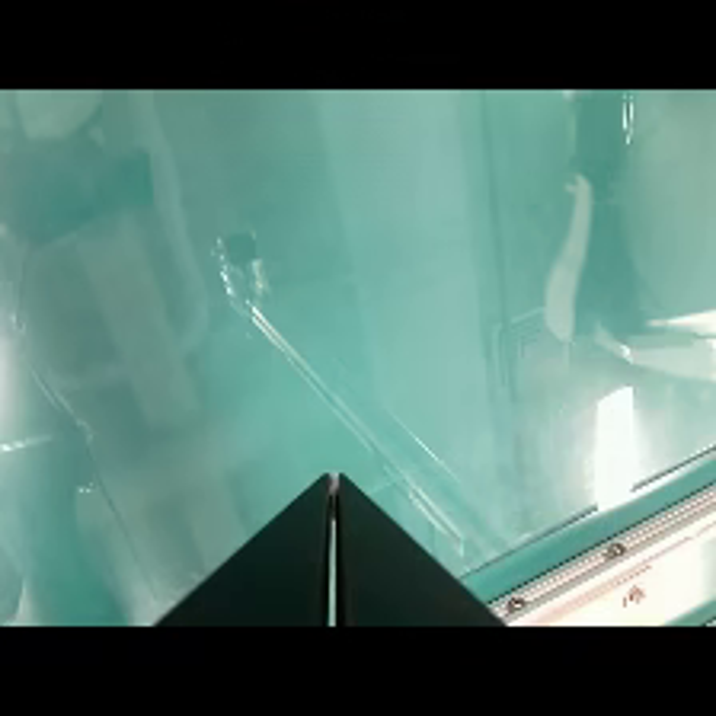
Operator: Find the distance between the spot at pixel 452,161 and the spot at pixel 225,193. Report lengths in mm. Tell me briefly.
Robot: roughly 82 mm
Operator: Estimate depth: the spot at pixel 113,308. Report lengths in mm. Tell me briefly.
Robot: 249 mm from the camera.
Operator: Is the spot at pixel 452,161 farther from the camera than the spot at pixel 33,151?
Robot: yep
Operator: Please tell me the depth of the spot at pixel 107,241 as seen from the camera. Report lengths in mm. Tell me briefly.
Robot: About 238 mm.
